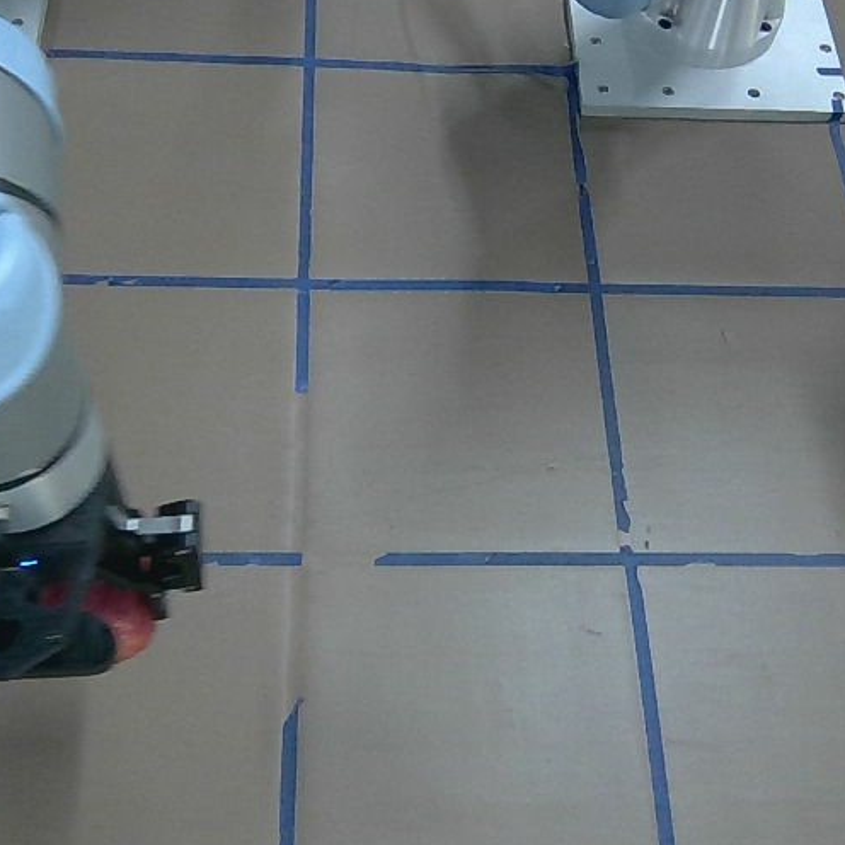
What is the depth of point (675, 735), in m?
0.803
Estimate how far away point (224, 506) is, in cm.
86.9
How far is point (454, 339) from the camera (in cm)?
94.8
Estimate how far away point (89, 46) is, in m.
1.090
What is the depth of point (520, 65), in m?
1.098
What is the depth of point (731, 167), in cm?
104.8
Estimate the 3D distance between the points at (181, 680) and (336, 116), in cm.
51.5
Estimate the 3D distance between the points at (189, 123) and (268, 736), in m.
0.538
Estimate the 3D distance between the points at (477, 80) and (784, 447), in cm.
43.3
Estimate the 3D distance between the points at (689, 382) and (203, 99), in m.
0.491
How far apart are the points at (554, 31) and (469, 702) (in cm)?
64.2
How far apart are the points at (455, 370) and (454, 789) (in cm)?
32.1
